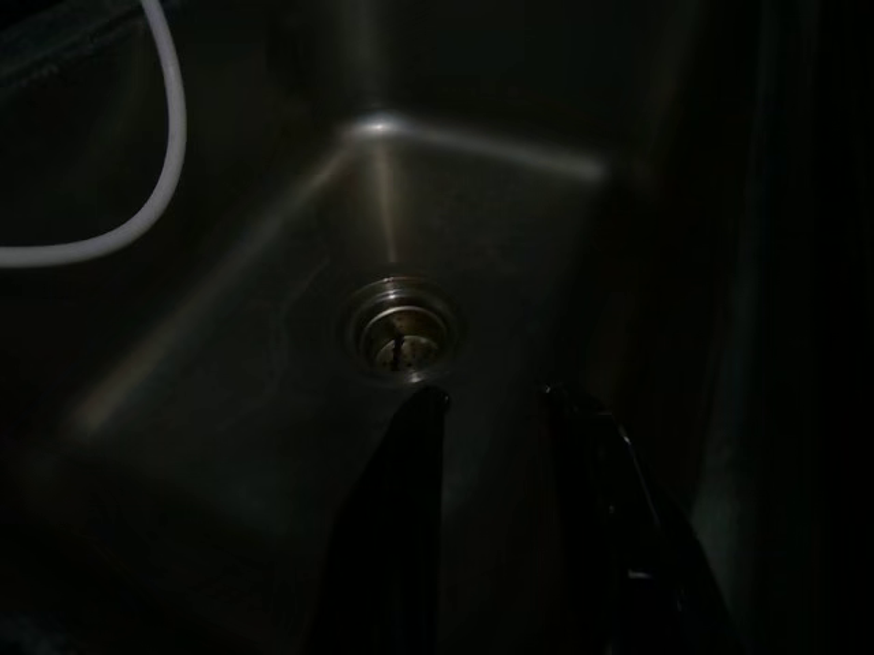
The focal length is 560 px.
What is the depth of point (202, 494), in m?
0.337
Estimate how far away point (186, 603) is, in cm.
29.9
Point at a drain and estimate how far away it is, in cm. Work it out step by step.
Pixel: (399, 321)
Opposite edges: (343, 330), (458, 330)
Apparent span = 458 - 343 = 115 px
Actual span ≈ 8.7 cm
Depth = focal length · actual span / apparent span = 560 · 8.7 / 115 = 42.4 cm
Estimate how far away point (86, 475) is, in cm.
33.9
